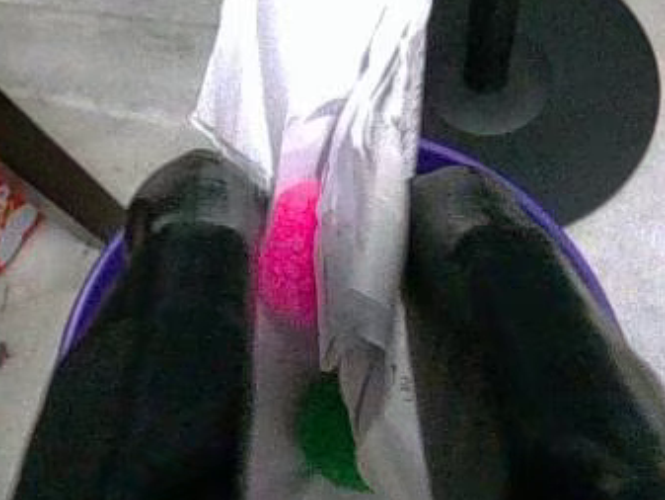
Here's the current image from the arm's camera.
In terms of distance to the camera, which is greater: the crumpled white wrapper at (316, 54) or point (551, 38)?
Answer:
Point (551, 38), by depth.
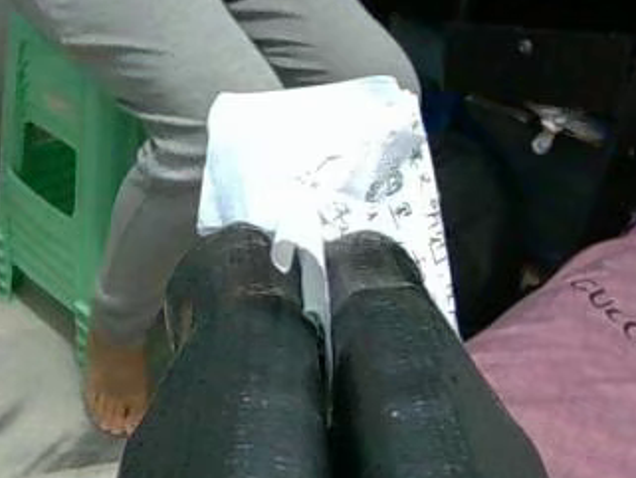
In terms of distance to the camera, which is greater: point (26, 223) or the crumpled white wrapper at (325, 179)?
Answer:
Point (26, 223), by depth.
